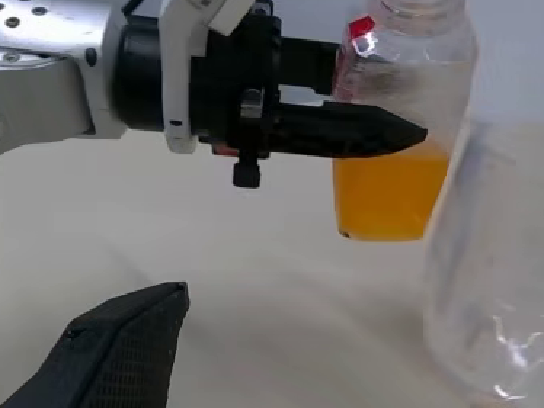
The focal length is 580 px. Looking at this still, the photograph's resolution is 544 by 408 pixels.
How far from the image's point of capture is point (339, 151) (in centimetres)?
27.1

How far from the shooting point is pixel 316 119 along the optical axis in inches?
10.41

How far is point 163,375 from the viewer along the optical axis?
0.090 metres

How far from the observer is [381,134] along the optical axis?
10.38 inches

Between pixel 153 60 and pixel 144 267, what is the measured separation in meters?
0.205

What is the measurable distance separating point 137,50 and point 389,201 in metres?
0.142

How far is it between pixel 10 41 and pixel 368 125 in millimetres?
160

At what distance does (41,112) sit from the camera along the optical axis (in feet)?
0.896

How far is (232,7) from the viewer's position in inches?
9.32

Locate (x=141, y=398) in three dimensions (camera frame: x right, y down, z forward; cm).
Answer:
(-1.8, 2.7, 7.9)

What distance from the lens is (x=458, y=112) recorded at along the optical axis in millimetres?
272

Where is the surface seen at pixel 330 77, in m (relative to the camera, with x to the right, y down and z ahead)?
(0.030, -0.063, 0.291)

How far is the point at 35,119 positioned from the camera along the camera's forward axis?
27.4 cm

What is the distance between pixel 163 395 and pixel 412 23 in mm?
212

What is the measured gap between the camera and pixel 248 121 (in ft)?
0.872

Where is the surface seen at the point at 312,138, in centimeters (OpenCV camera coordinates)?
(1.9, -3.0, 26.7)

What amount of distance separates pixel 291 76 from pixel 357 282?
18.8 cm

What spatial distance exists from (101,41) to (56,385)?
0.731 feet
